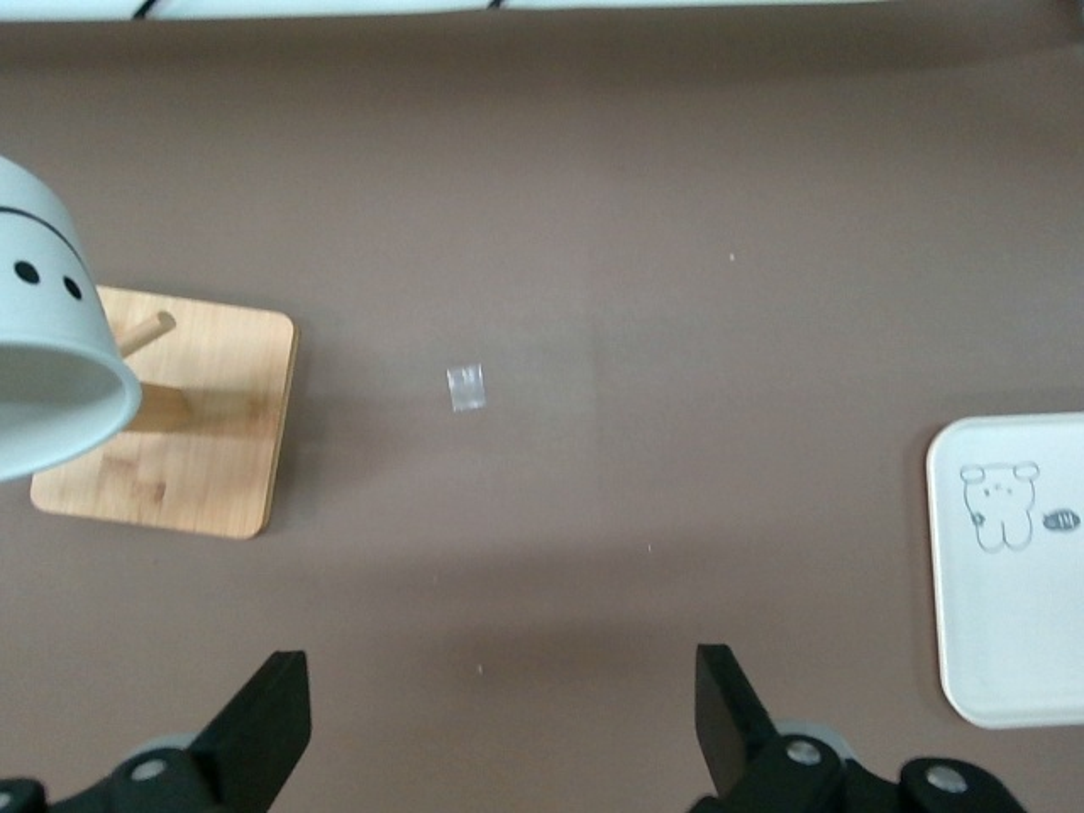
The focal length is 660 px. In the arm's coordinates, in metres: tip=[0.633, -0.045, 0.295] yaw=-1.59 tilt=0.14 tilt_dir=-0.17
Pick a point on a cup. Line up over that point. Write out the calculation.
Cup: pixel (53, 365)
Spot straight below the gripper: (526, 521)
Error right in the image ≈ -0.173 m
Error up in the image ≈ 0.088 m
Image right, in the arm's axes = (cos(yaw), sin(yaw)) = (cos(-1.59), sin(-1.59)) = (-0.019, -1.000)
Image up, in the arm's axes = (-sin(yaw), cos(yaw)) = (1.000, -0.019)
Move = error right × image right + error up × image up = -0.173 × (-0.019, -1.000) + 0.088 × (1.000, -0.019) = (0.091, 0.171) m
New position = tip + move = (0.633, -0.045) + (0.091, 0.171) = (0.724, 0.126) m
Distance to move = √(0.091² + 0.171²) = 0.194 m
Lined up to begin with (within 0.02 m)? 0.194 ≥ 0.02, so no
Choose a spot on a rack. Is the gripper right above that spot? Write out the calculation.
Rack: pixel (171, 432)
Spot straight below the gripper: (526, 521)
Error right in the image ≈ -0.244 m
Error up in the image ≈ 0.067 m
Image right, in the arm's axes = (cos(yaw), sin(yaw)) = (cos(-1.59), sin(-1.59)) = (-0.019, -1.000)
Image up, in the arm's axes = (-sin(yaw), cos(yaw)) = (1.000, -0.019)
Move = error right × image right + error up × image up = -0.244 × (-0.019, -1.000) + 0.067 × (1.000, -0.019) = (0.072, 0.243) m
New position = tip + move = (0.633, -0.045) + (0.072, 0.243) = (0.705, 0.198) m
Distance to move = √(0.072² + 0.243²) = 0.253 m
Lined up (within 0.02 m)? 0.253 ≥ 0.02, so no
